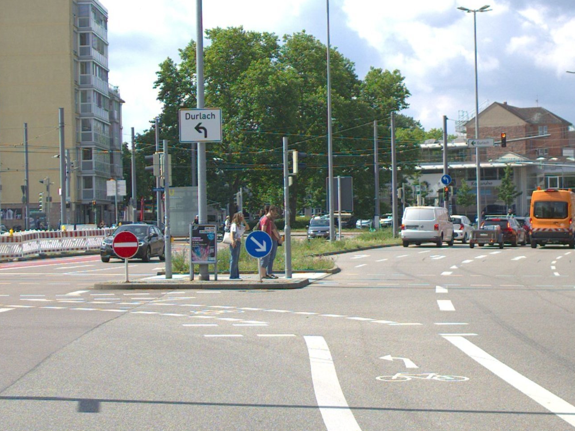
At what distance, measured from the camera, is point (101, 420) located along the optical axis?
11.8 metres

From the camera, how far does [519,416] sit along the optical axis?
1229cm

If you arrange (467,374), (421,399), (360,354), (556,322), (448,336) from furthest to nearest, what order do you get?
(556,322)
(448,336)
(360,354)
(467,374)
(421,399)

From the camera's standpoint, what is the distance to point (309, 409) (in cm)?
1265

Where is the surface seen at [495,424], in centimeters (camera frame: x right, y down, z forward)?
(159, 159, 1185)

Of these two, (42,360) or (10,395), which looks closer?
(10,395)

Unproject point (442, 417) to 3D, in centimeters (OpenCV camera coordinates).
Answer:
(124, 161, 1236)

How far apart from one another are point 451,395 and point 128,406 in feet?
9.71

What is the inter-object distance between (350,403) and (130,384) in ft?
7.85

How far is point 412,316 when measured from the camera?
24.2 meters

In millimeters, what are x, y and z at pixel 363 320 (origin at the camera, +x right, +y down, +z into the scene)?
(1146, 1564, 23090)

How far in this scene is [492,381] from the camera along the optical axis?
1483cm

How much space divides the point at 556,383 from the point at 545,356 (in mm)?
2735

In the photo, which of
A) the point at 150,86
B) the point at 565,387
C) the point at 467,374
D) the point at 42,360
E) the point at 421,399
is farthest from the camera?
the point at 150,86

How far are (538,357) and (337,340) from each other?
305cm

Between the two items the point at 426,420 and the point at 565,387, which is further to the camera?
the point at 565,387

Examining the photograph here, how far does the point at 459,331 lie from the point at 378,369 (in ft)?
17.6

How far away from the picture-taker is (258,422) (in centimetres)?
1179

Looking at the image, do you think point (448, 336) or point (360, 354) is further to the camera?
point (448, 336)

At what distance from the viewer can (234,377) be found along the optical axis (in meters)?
15.2

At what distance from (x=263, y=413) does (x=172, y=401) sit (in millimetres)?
1070

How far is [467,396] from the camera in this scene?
13643mm

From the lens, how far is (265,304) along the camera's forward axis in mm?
26950
